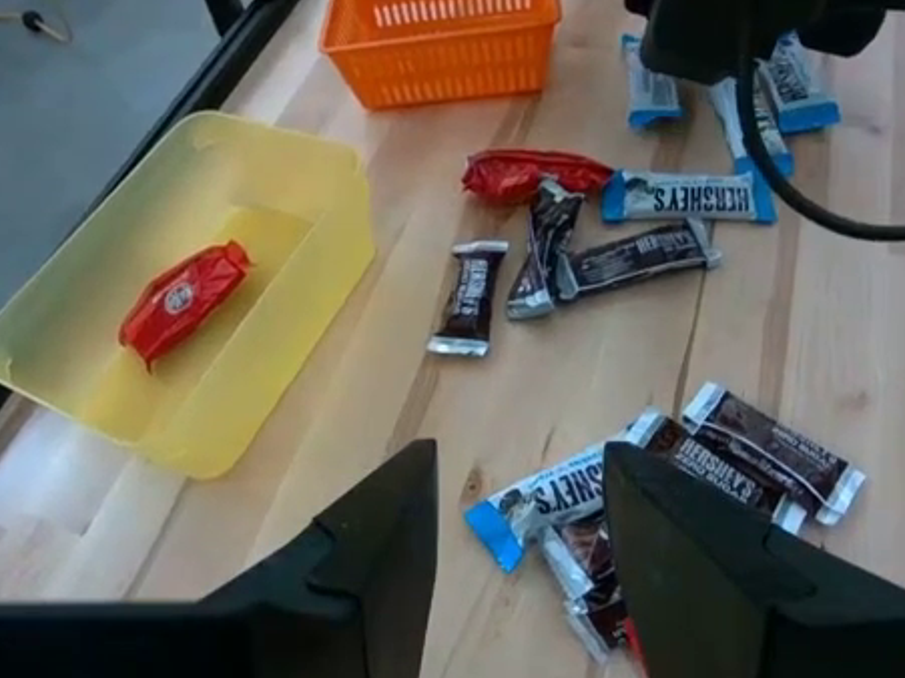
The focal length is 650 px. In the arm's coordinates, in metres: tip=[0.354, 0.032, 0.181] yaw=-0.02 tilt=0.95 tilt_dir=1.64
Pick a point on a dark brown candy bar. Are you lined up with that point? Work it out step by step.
Dark brown candy bar: pixel (785, 460)
Going straight down, the gripper lands at: (547, 656)
Error right in the image: about 0.107 m
Error up in the image: about 0.073 m
Image right, in the arm's axes = (cos(yaw), sin(yaw)) = (cos(-0.02), sin(-0.02)) = (1.000, -0.020)
Image up, in the arm's axes = (-sin(yaw), cos(yaw)) = (0.020, 1.000)
Move = error right * image right + error up * image up = 0.107 * (1.000, -0.020) + 0.073 * (0.020, 1.000) = (0.108, 0.071) m
New position = tip + move = (0.354, 0.032) + (0.108, 0.071) = (0.462, 0.103) m
Length of the move = sqrt(0.108^2 + 0.071^2) = 0.129 m
Lined up (within 0.02 m)? 0.129 >= 0.02, so no
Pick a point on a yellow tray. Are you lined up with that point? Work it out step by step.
Yellow tray: pixel (245, 181)
Going straight down, the gripper lands at: (547, 656)
Error right in the image: about -0.167 m
Error up in the image: about 0.269 m
Image right, in the arm's axes = (cos(yaw), sin(yaw)) = (cos(-0.02), sin(-0.02)) = (1.000, -0.020)
Image up, in the arm's axes = (-sin(yaw), cos(yaw)) = (0.020, 1.000)
Move = error right * image right + error up * image up = -0.167 * (1.000, -0.020) + 0.269 * (0.020, 1.000) = (-0.162, 0.272) m
New position = tip + move = (0.354, 0.032) + (-0.162, 0.272) = (0.192, 0.304) m
Length of the move = sqrt((-0.162)^2 + 0.272^2) = 0.317 m
Lined up (within 0.02 m)? 0.317 >= 0.02, so no
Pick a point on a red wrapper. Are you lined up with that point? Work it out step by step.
Red wrapper: pixel (191, 287)
Going straight down, the gripper lands at: (547, 656)
Error right in the image: about -0.185 m
Error up in the image: about 0.188 m
Image right, in the arm's axes = (cos(yaw), sin(yaw)) = (cos(-0.02), sin(-0.02)) = (1.000, -0.020)
Image up, in the arm's axes = (-sin(yaw), cos(yaw)) = (0.020, 1.000)
Move = error right * image right + error up * image up = -0.185 * (1.000, -0.020) + 0.188 * (0.020, 1.000) = (-0.181, 0.192) m
New position = tip + move = (0.354, 0.032) + (-0.181, 0.192) = (0.173, 0.224) m
Length of the move = sqrt((-0.181)^2 + 0.192^2) = 0.264 m
Lined up (within 0.02 m)? 0.264 >= 0.02, so no
